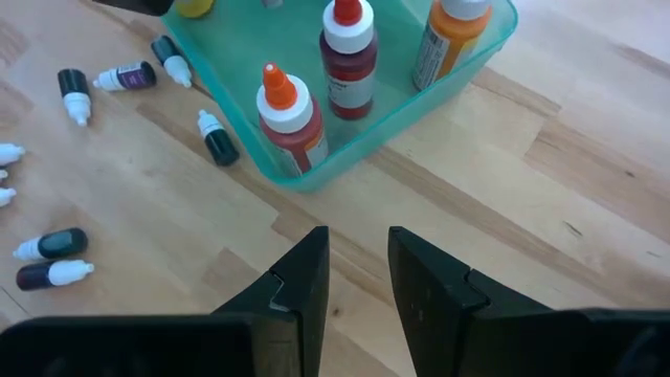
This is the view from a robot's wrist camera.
Operator: Is the gripper lined up with the translucent teal bin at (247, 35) to within 5 cm? Return JSON.
Robot: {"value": false}
Operator: Check whether the orange cap at (280, 88) sits less than 20 cm away from the jaw tips. Return JSON.
Robot: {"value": true}
Operator: Estimate the sideways and vertical offset of the orange-capped bottle at (459, 17) from the gripper's line of sight. [centimetres] Return JSON. Use signs: + is left and up.
Robot: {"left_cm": -6.0, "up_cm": 7.8}
Operator: Lateral shift needed to align the end effector with the purple-labelled bottle at (133, 76) (centimetres)? Return JSON. Positive means left.
Robot: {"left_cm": 17.2}
